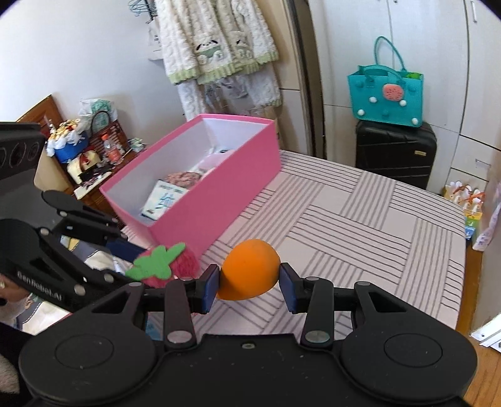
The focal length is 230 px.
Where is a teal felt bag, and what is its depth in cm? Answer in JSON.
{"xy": [385, 95], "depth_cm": 65.1}
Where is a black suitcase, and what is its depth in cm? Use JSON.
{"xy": [400, 153], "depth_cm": 73.7}
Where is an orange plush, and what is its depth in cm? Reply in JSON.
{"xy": [249, 270], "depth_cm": 14.0}
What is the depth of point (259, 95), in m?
1.19
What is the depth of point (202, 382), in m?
0.04
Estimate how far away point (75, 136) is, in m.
0.88
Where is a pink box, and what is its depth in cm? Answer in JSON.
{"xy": [197, 219], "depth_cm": 32.0}
